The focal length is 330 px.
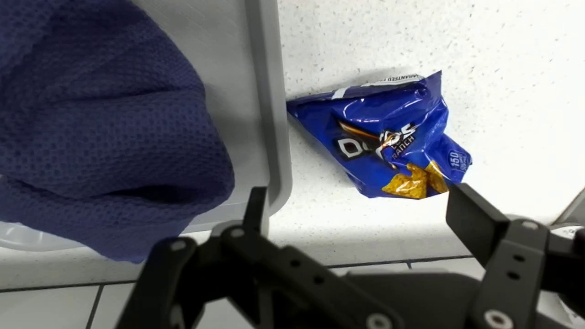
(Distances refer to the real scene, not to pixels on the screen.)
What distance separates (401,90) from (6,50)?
0.770ft

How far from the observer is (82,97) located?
223 millimetres

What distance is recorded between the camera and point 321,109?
0.251 m

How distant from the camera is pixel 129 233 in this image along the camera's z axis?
0.246 m

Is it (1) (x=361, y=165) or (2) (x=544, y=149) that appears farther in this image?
(2) (x=544, y=149)

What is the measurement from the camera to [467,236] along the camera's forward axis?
14.1cm

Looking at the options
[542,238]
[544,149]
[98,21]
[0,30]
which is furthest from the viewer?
[544,149]

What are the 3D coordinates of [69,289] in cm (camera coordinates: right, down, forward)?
(-27.6, 15.8, 40.7)

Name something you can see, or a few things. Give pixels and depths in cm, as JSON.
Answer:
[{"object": "tray", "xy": [279, 137], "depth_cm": 27.6}, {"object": "cloth", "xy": [114, 133], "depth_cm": 19.9}, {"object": "bag", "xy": [388, 137], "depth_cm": 25.4}, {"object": "counter", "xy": [516, 114], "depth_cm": 31.5}]

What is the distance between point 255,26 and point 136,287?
183 mm

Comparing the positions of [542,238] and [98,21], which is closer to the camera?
[542,238]

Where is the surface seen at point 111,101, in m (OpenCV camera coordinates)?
(-0.114, -0.036, 0.206)

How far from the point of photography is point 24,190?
0.235 metres

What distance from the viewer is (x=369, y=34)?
24.5cm

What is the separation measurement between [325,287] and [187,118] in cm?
15.4

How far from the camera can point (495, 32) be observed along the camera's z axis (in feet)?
0.842

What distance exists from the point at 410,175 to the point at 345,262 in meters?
0.225

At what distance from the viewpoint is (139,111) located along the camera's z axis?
200mm
